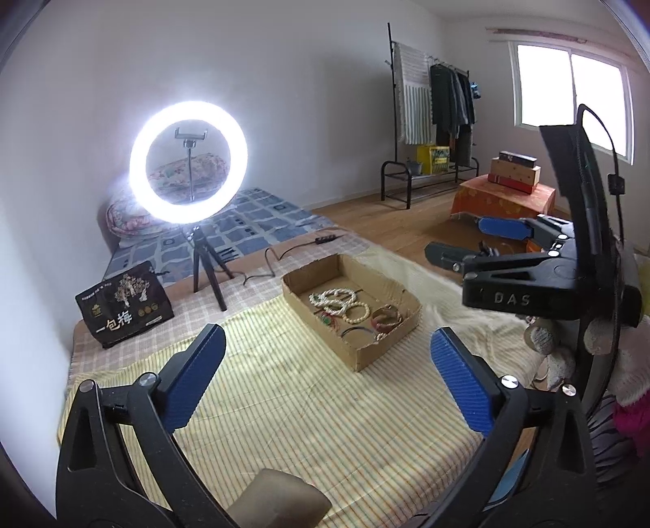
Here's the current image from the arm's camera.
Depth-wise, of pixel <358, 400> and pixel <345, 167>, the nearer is pixel <358, 400>.
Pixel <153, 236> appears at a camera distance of 104.8 cm.
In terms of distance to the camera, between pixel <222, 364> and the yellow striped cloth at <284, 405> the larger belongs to pixel <222, 364>.
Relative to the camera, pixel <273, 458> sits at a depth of 25.3 cm.
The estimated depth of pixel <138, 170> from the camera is 37.2 cm.
